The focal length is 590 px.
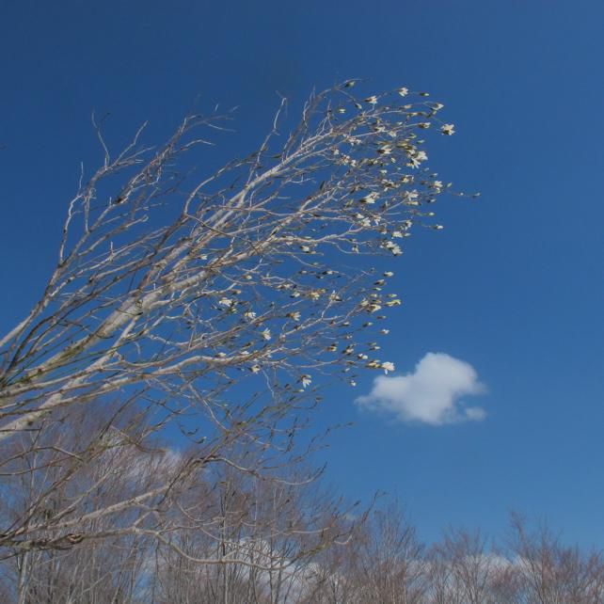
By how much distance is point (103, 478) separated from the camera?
306 cm

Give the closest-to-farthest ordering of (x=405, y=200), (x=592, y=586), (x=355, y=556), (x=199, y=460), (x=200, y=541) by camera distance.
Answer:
(x=199, y=460) < (x=405, y=200) < (x=200, y=541) < (x=355, y=556) < (x=592, y=586)

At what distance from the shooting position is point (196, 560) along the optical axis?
2514 millimetres

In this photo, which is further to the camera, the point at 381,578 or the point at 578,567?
the point at 578,567

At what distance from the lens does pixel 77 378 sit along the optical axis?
8.75 ft

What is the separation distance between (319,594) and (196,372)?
1200 cm

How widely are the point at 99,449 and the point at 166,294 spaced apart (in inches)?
34.8

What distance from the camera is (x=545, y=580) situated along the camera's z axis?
781 inches

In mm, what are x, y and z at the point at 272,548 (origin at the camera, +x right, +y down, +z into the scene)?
(-157, 1308, 3148)

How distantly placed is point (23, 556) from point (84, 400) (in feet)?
34.8

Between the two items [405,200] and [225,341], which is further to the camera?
[405,200]

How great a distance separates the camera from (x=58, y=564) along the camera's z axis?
12.6 m

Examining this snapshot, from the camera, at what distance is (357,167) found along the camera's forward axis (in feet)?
12.1

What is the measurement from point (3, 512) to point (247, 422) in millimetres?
10987

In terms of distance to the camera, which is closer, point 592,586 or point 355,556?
point 355,556

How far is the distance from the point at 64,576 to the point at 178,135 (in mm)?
11497

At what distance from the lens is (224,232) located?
9.78 feet

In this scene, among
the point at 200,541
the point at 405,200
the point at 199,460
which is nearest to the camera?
the point at 199,460

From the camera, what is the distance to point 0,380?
2.50 m

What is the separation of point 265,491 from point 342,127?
8.80 m

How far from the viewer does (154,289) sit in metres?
2.99

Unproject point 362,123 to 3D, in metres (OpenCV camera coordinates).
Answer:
(0.39, -1.16, 3.86)

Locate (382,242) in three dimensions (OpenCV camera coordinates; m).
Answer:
(0.51, -0.38, 3.79)
